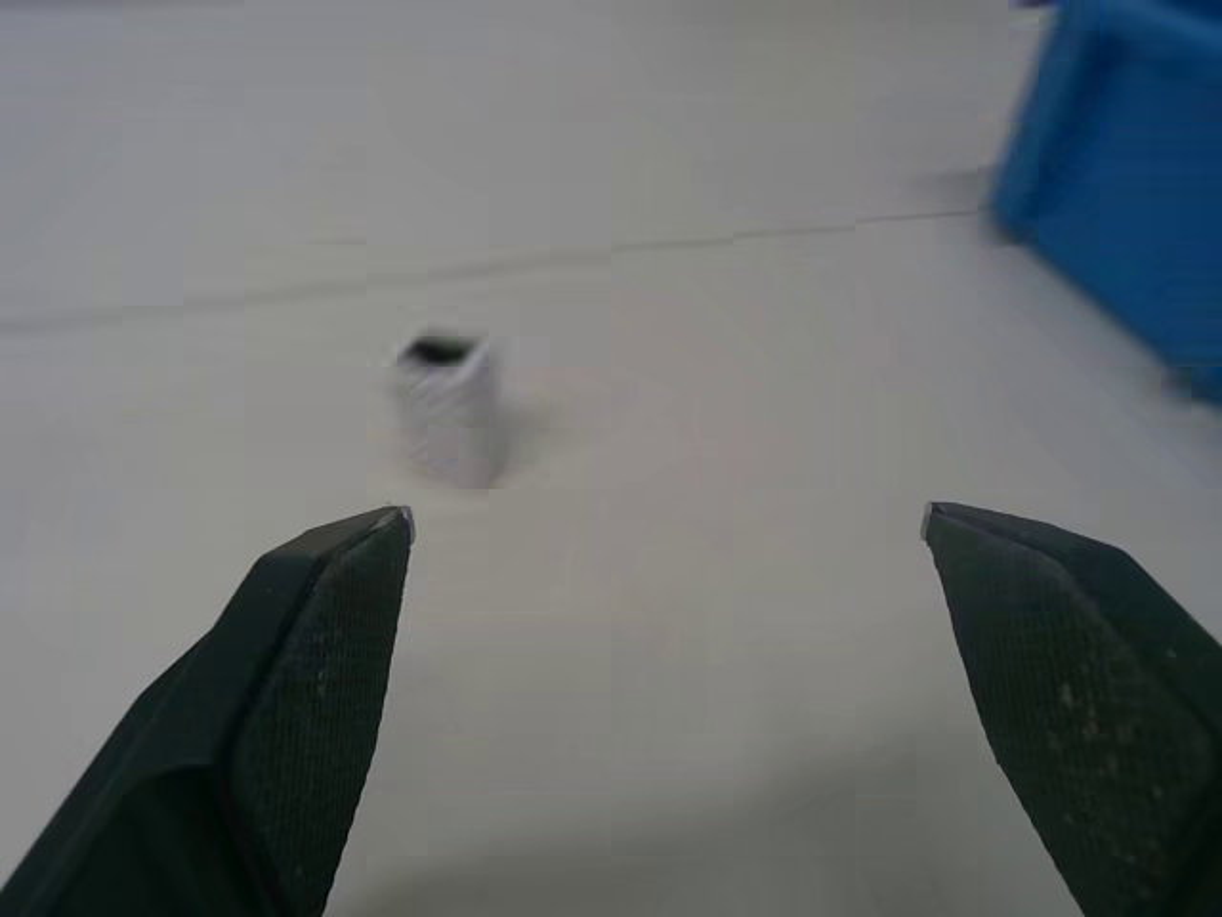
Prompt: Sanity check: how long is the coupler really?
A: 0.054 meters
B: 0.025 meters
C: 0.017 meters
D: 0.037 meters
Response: D

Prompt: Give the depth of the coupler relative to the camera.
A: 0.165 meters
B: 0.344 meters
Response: A

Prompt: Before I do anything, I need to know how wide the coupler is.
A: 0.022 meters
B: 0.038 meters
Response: A

